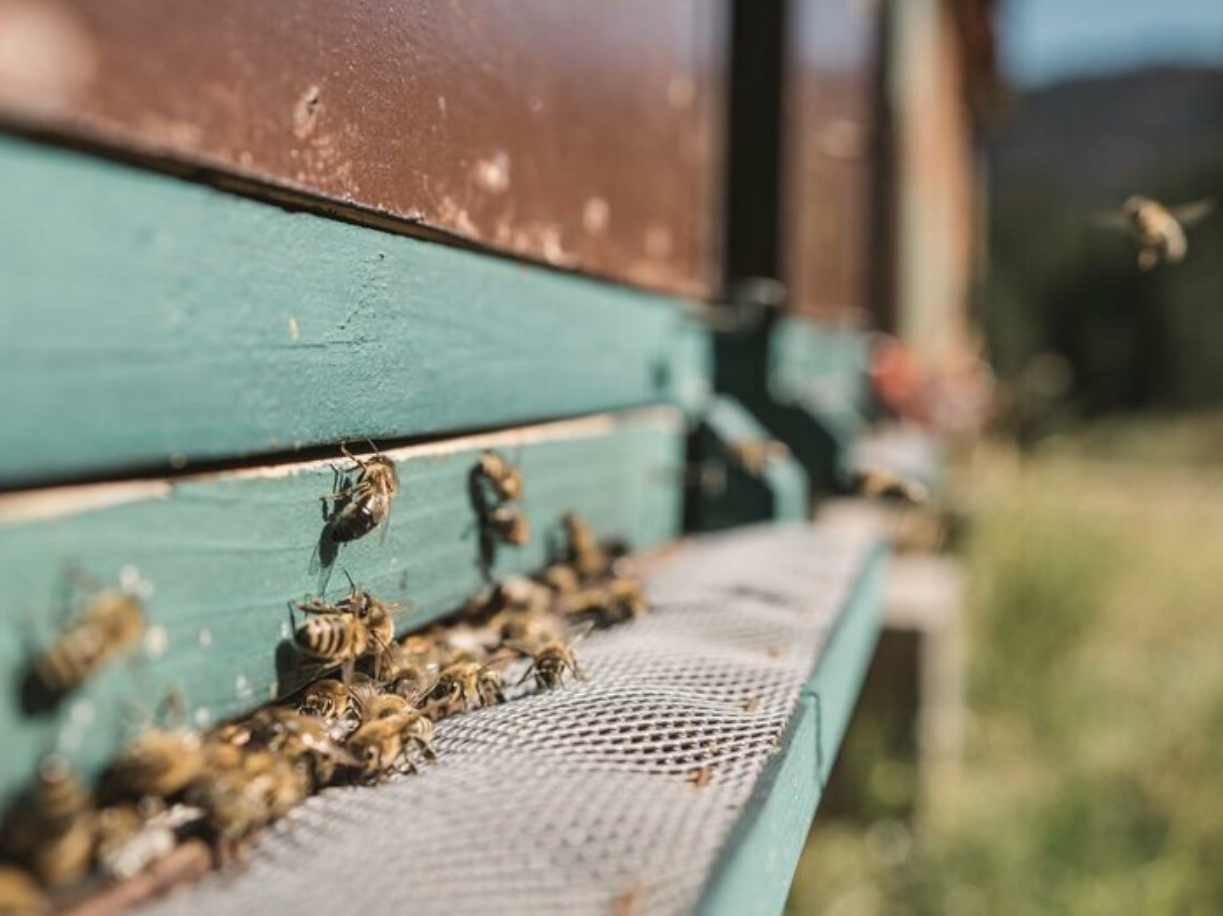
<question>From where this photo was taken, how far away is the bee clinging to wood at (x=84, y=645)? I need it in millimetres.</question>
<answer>About 144 millimeters from the camera.</answer>
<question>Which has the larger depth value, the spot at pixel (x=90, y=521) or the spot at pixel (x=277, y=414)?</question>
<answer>The spot at pixel (x=277, y=414), I'd say.</answer>
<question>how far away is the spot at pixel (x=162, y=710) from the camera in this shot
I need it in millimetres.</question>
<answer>Approximately 159 millimeters.</answer>
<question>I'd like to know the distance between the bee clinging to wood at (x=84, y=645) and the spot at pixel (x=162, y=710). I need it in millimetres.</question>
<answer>approx 17 millimeters</answer>
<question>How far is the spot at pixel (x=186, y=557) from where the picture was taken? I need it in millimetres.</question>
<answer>Somewhere near 161 millimeters.</answer>
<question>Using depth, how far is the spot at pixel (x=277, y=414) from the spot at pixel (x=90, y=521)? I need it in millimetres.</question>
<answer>Looks like 30 millimeters.</answer>
